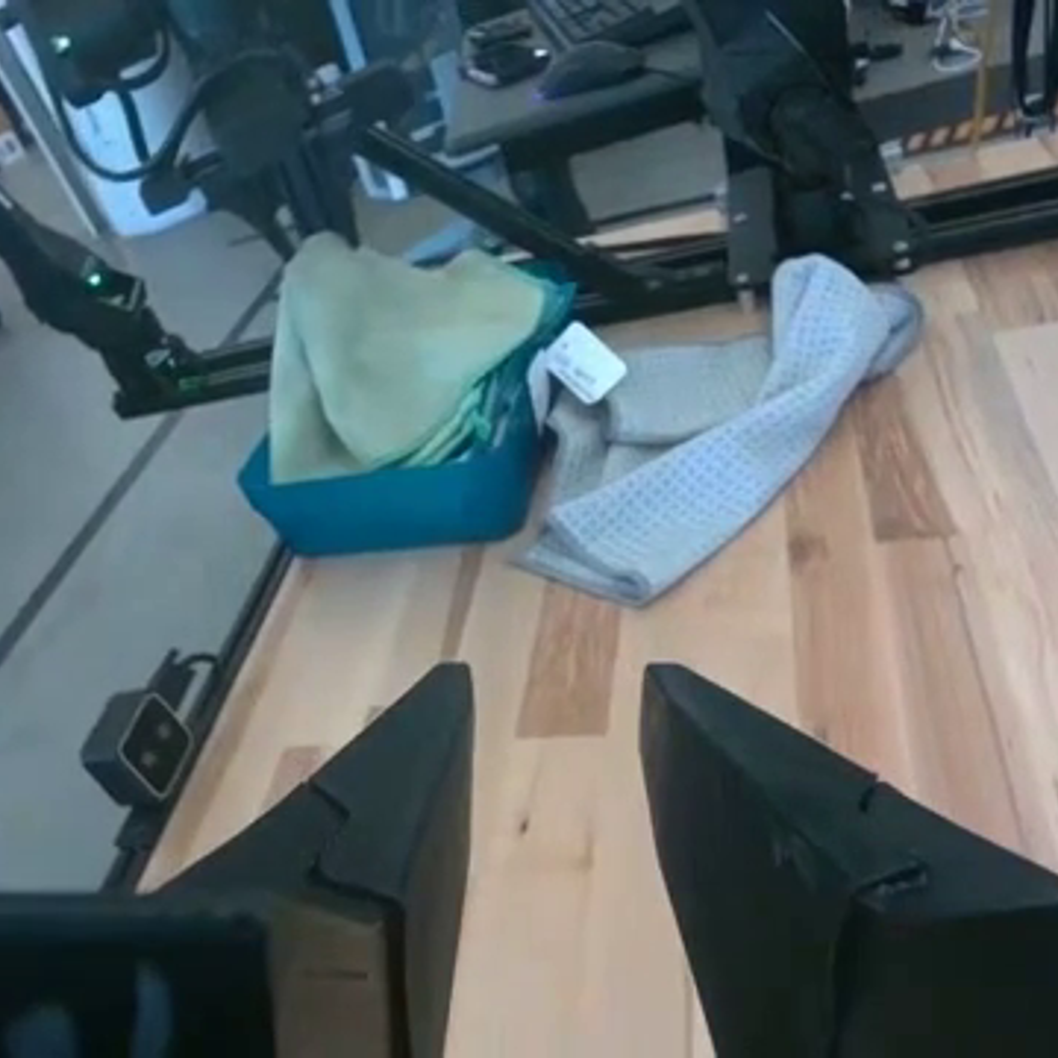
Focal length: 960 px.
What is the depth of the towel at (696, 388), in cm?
59.5
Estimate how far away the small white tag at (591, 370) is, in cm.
62.3
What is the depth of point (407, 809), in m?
0.07
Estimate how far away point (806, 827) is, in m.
0.07
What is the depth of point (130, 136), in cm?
60.0
